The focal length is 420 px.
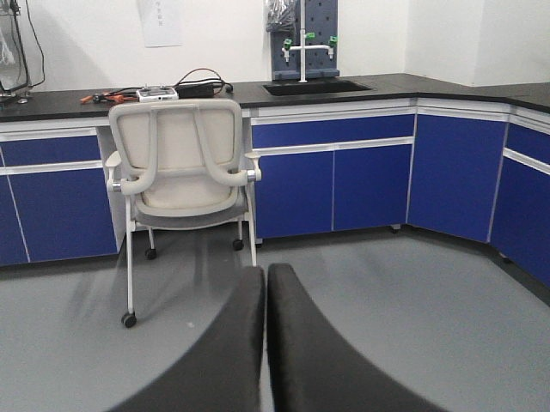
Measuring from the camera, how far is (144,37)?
2.327 metres

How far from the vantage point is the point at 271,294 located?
0.098m

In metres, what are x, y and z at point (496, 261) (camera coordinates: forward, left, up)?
(1.893, -1.036, -0.336)

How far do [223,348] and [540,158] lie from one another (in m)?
1.822

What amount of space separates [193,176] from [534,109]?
1282mm

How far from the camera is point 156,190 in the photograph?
1.508m

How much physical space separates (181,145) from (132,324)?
73.2 centimetres

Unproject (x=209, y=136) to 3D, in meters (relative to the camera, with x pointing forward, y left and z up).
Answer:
(1.416, 0.190, 0.172)

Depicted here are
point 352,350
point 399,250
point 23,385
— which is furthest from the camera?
point 399,250

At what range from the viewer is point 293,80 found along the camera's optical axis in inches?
95.28

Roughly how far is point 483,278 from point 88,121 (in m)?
1.783

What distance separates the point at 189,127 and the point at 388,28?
5.465ft

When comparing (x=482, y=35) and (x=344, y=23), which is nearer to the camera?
(x=482, y=35)

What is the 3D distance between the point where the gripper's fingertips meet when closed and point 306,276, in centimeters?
181.8

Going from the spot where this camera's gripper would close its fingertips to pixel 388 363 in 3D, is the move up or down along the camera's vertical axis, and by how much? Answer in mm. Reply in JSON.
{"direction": "down", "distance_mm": 553}

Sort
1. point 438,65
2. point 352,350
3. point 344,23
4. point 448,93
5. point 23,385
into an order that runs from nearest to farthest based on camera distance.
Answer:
point 352,350 → point 23,385 → point 448,93 → point 438,65 → point 344,23

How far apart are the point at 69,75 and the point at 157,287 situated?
1.315 metres

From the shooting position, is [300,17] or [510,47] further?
[300,17]

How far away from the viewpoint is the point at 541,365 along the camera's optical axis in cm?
134.5

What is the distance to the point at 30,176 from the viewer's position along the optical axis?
5.854 ft

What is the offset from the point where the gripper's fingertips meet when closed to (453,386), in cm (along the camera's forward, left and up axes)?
(116.4, -57.3, -58.2)

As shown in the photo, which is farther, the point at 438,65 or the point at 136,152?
the point at 438,65

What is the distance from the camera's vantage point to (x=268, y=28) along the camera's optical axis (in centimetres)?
233.2

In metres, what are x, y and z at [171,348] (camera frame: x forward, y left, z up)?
(1.482, 0.331, -0.572)

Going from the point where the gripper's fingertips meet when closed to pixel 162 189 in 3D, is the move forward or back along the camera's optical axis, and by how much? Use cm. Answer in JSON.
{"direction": "forward", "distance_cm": 138.2}

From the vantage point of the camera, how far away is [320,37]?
242.4 centimetres

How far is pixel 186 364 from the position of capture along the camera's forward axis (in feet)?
0.230
